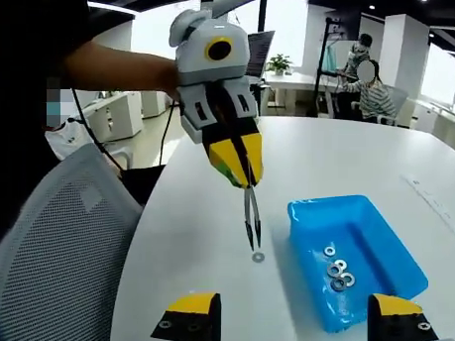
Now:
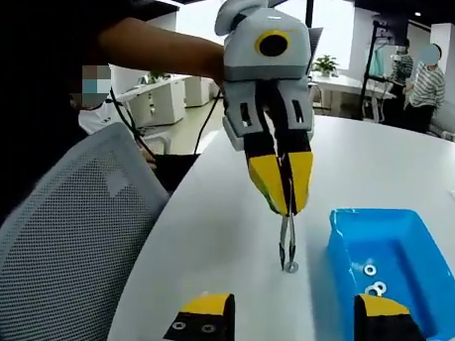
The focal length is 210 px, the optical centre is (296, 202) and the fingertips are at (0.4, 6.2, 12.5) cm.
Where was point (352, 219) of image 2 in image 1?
[309, 209]
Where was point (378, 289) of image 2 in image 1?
[339, 266]
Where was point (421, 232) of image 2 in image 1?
[373, 214]
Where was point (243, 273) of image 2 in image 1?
[218, 268]
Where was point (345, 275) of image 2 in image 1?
[308, 258]
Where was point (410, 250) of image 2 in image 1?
[365, 230]
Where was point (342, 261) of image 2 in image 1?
[304, 246]
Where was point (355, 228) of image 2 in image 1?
[312, 217]
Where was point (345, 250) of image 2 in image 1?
[305, 236]
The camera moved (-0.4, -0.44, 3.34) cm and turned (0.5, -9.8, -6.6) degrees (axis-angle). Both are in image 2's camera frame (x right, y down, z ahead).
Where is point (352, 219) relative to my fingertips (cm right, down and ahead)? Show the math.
In image 1: (309, 209)
Lens distortion: small
Without the rotation = (309, 209) rotated by (-0.5, 9.8, 6.6) degrees = (345, 215)
Shift in x = 345 − 352 = -7 px, too small to triangulate
Estimated depth ≈ 24.2 cm
Right of the camera ≈ 6.6 cm
Down from the camera ≈ 2.0 cm
Offset = (right, down, depth) − fingertips = (6.6, 2.0, 24.2) − (0.4, 6.2, 12.5) = (6.2, -4.2, 11.7) cm
Would closing now pinch that exact spot? no
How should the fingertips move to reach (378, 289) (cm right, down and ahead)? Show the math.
In image 1: (339, 266)
Lens distortion: too large to triangulate
Estimated depth ≈ 20.6 cm
Right of the camera ≈ 9.0 cm
Down from the camera ≈ 9.7 cm
Offset = (right, down, depth) − fingertips = (9.0, 9.7, 20.6) − (0.4, 6.2, 12.5) = (8.6, 3.5, 8.1) cm
Would closing now pinch that exact spot? no
